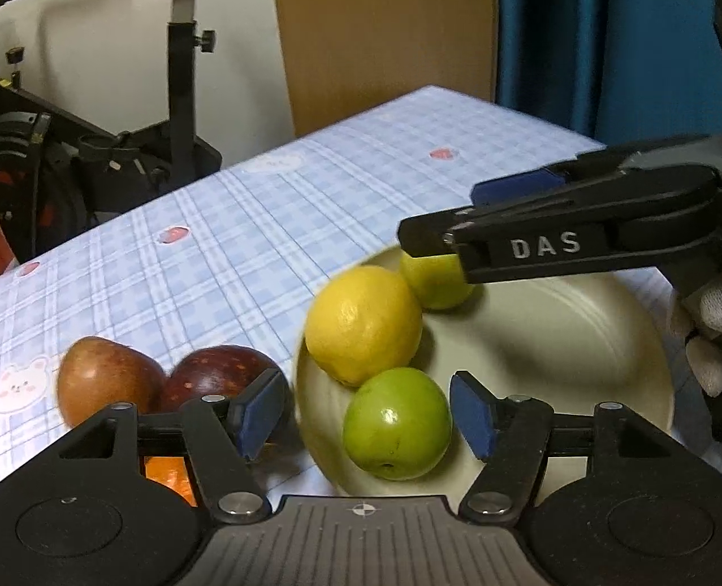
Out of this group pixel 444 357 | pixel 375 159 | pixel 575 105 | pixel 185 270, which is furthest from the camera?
pixel 575 105

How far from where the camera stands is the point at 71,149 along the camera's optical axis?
2.897 ft

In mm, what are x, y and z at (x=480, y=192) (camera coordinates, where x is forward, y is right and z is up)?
(216, 64, 53)

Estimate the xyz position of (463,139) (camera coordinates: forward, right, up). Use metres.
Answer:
(0.427, 0.111, 0.165)

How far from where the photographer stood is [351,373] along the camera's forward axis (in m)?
0.187

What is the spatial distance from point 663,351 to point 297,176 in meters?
0.342

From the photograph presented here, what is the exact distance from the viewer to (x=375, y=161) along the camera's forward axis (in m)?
0.402

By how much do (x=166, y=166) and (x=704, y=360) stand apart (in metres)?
1.065

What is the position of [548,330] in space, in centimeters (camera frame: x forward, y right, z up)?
(22.8, 10.8, -2.3)

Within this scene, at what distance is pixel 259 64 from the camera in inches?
41.17

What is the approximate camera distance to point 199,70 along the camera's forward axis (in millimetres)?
1019

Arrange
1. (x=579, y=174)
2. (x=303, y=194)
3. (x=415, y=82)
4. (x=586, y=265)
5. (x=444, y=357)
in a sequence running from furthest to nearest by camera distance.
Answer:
(x=415, y=82)
(x=303, y=194)
(x=444, y=357)
(x=579, y=174)
(x=586, y=265)

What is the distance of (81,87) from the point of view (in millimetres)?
965

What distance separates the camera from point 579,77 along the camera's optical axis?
1.551ft

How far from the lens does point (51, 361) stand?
0.247 m

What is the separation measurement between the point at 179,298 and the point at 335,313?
0.502 feet

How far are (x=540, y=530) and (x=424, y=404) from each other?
11.2 centimetres

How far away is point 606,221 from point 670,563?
0.342 feet

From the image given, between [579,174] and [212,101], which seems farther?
[212,101]

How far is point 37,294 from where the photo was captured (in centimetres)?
30.4

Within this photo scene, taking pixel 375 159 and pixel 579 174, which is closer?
pixel 579 174

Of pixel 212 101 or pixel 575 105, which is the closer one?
pixel 575 105
